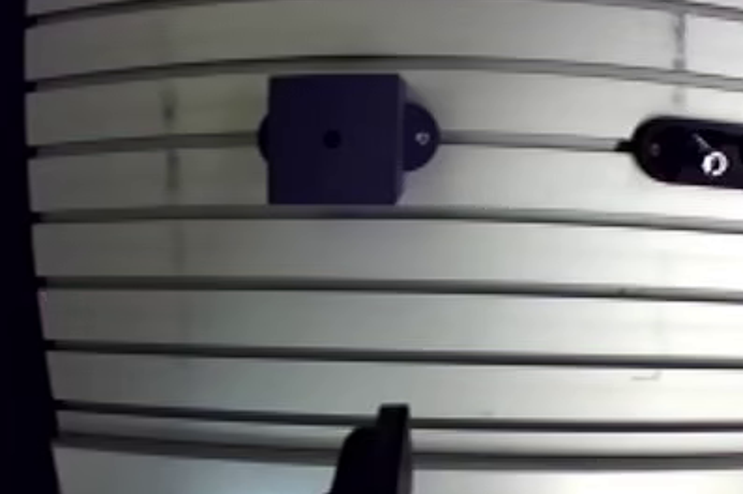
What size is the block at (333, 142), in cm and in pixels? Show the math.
Actual size ≈ 7.3 cm
Endpoints: (333, 75), (333, 203)
Apparent size = 203 - 75 = 128 px
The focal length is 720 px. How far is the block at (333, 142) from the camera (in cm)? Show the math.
Depth = focal length × actual size / apparent size = 720 × 7.3 / 128 = 41.1 cm
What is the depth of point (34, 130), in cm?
44.8
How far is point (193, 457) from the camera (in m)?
0.511
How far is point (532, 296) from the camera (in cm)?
49.0
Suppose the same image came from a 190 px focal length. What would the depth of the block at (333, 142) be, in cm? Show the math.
Depth = focal length × actual size / apparent size = 190 × 7.3 / 128 = 10.8 cm
